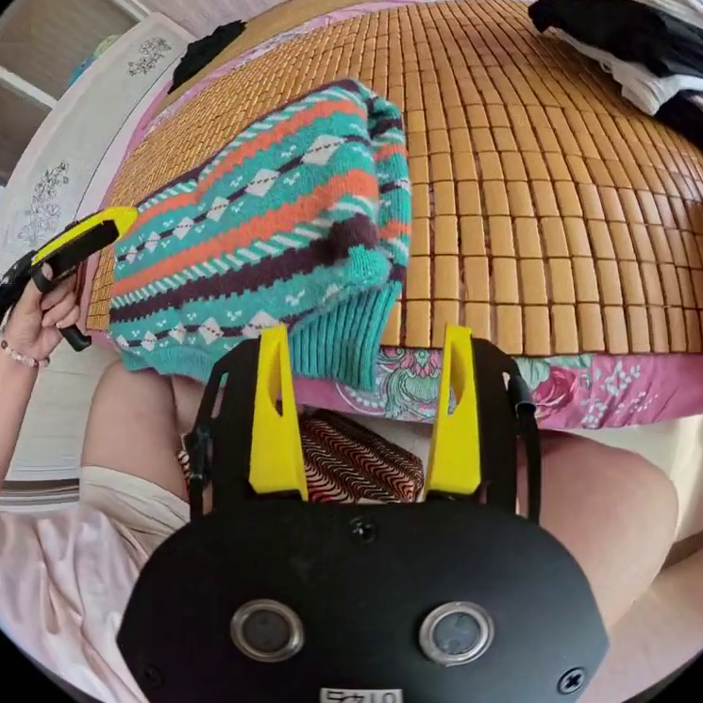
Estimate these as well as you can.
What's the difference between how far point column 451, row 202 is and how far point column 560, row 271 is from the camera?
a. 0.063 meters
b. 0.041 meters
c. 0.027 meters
b. 0.041 meters
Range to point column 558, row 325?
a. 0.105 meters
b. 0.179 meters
b. 0.179 meters
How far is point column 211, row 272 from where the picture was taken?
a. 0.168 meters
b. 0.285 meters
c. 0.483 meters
b. 0.285 meters
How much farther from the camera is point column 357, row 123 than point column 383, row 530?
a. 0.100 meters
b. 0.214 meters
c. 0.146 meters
c. 0.146 meters
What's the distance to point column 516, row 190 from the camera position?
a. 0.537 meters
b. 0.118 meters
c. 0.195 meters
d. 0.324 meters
c. 0.195 meters
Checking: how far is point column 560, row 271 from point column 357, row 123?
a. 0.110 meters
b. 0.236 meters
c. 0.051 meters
b. 0.236 meters
